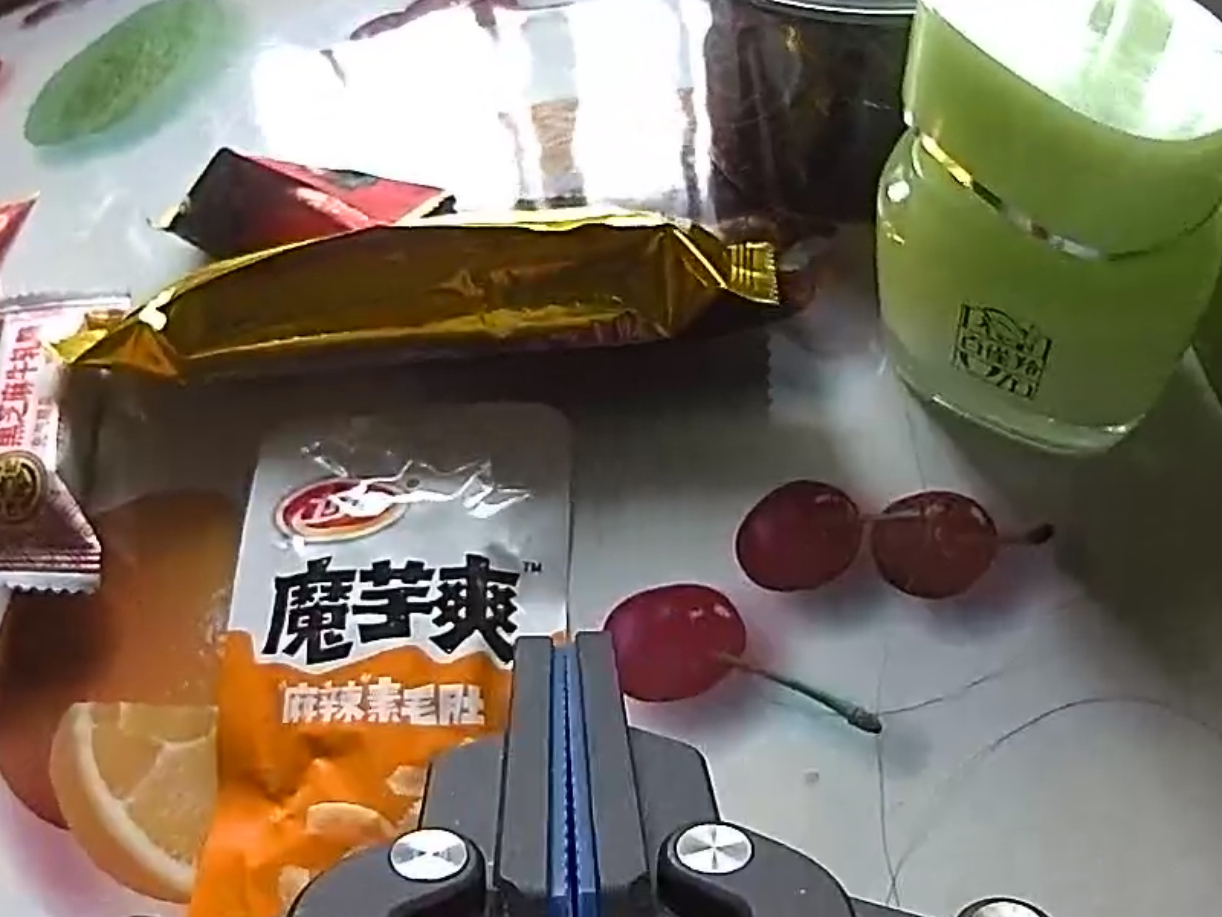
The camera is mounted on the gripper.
(1) Would sliding the green jar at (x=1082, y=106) a little leftward in the image bring it nearer to the orange konjac pouch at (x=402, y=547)?
Solution: yes
(2) With x increasing rightward, is the step dx from the green jar to the image centre positive?
Solution: no
(3) Would a student be correct in claiming the camera is closer to the gold packet at (x=547, y=278) than to the green jar?
Solution: no
(4) If a portrait-mode effect kept the foreground crisp and blurred the background, which of the green jar or the gold packet at (x=547, y=278) would end up blurrier?
Solution: the gold packet
(5) To spot the orange konjac pouch near the beginning of an edge-to-edge sweep of the photo, should the sweep begin at the left or right edge?
Solution: left
